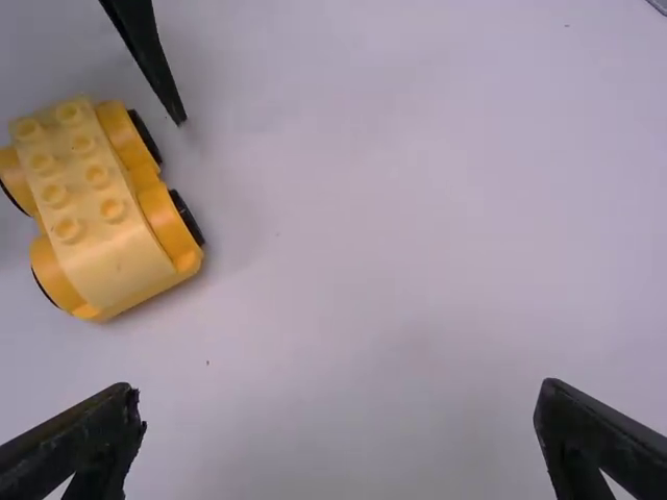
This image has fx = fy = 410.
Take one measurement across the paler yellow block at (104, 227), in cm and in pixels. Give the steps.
Actual span ≈ 8.7 cm
Edge pixels: (45, 109), (141, 301)
Span in the image = √((141 - 45)² + (301 - 109)²) = 215 px
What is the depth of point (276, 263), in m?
0.184
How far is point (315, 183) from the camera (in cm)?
19.9
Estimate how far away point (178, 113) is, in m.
0.175
